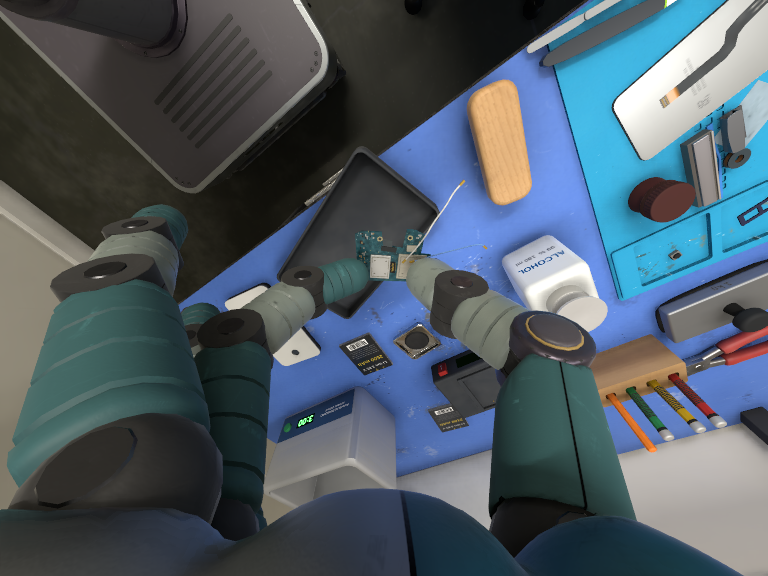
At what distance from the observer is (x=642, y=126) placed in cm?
24.4

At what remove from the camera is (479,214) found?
29.4 centimetres

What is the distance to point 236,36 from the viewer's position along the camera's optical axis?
58.7cm

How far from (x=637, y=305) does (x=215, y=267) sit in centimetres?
135.3

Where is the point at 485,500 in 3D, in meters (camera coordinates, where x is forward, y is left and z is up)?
(0.481, -0.174, -0.365)

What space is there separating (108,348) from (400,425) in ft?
1.650

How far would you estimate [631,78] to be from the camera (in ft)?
0.749

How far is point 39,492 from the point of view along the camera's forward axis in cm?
4.2

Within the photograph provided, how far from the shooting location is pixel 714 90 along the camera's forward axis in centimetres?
23.0

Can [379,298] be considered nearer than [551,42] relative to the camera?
No

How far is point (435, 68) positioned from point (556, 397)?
1.009 meters

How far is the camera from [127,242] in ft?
0.386

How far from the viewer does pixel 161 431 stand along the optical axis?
0.052 m

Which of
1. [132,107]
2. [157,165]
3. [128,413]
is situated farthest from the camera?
[157,165]

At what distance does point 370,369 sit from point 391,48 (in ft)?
2.955

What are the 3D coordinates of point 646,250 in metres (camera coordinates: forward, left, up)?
(0.311, -0.291, 0.042)

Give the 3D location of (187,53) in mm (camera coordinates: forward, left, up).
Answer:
(603, 423, 505)

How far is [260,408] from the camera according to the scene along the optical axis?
0.104 m

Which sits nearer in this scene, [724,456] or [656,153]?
[656,153]

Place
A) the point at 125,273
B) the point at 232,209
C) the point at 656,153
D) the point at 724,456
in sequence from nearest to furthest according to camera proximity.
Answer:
the point at 125,273
the point at 656,153
the point at 724,456
the point at 232,209

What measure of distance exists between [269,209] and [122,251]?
41.31 inches

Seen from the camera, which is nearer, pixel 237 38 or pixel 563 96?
pixel 563 96

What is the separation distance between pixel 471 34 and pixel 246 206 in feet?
2.982
